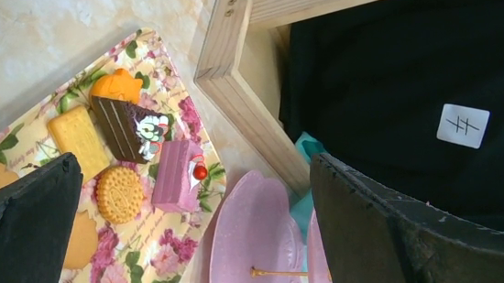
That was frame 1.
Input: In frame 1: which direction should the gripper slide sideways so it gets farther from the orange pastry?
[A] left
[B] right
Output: [B]
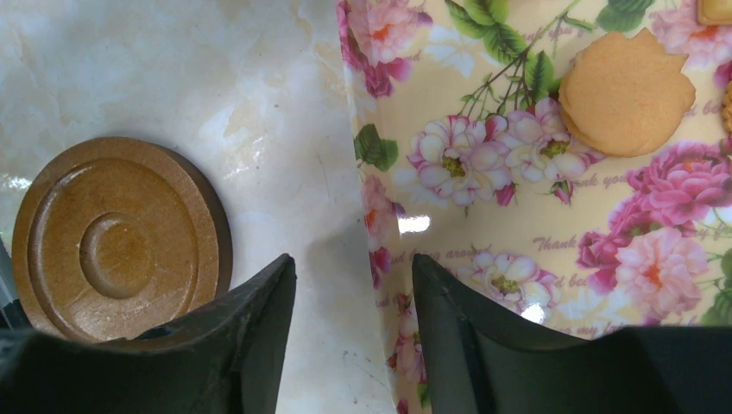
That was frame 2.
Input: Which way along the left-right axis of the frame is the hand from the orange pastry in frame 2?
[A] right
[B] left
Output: [B]
